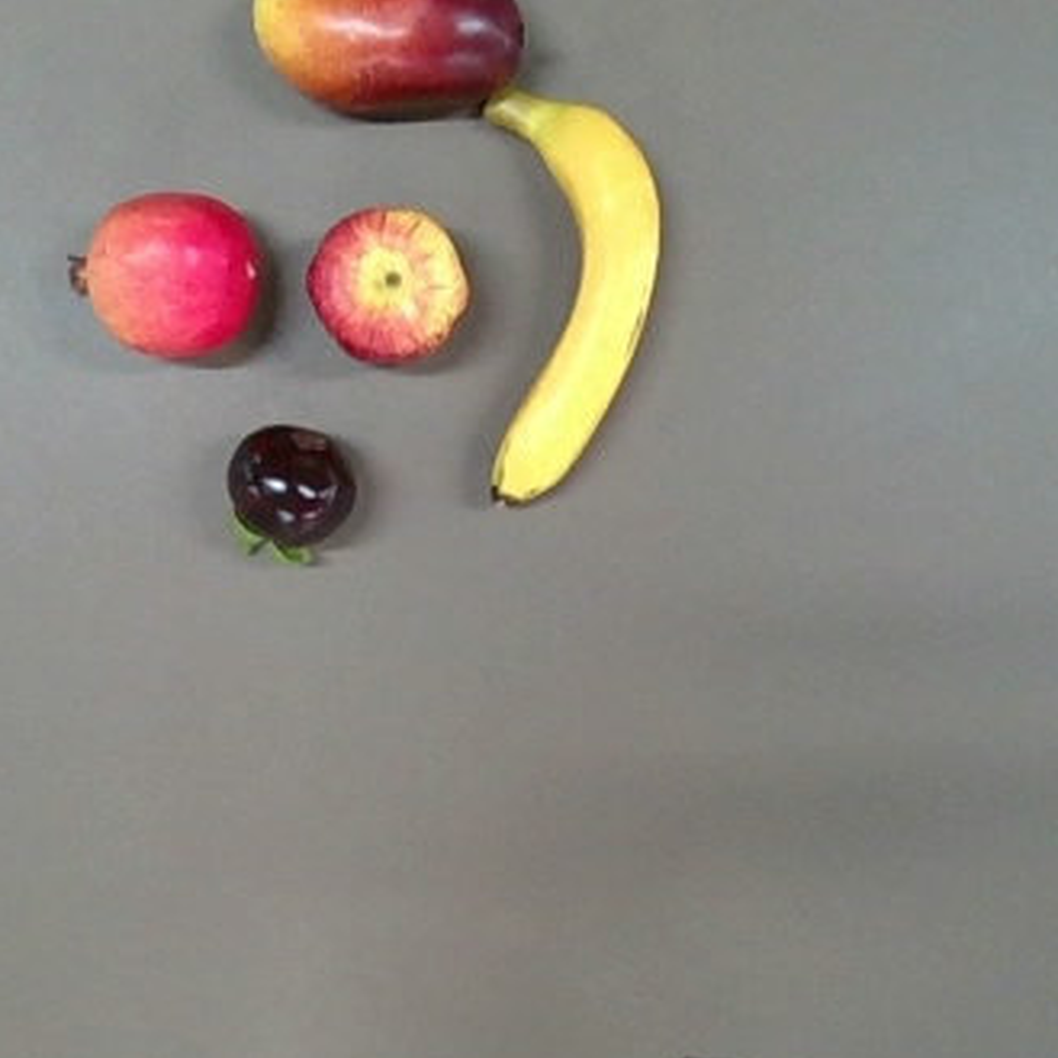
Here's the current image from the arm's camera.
the plain red round fruit @ 172,268 - width (millimeters) = 88
point-to-point distance the plain red round fruit @ 172,268–the apple @ 387,284 (millimeters) = 95
the small dark round fruit @ 287,471 width, estimated (millimeters) = 59
sensor-to-banana distance (millimeters) = 566
the apple @ 387,284 real width (millimeters) = 65
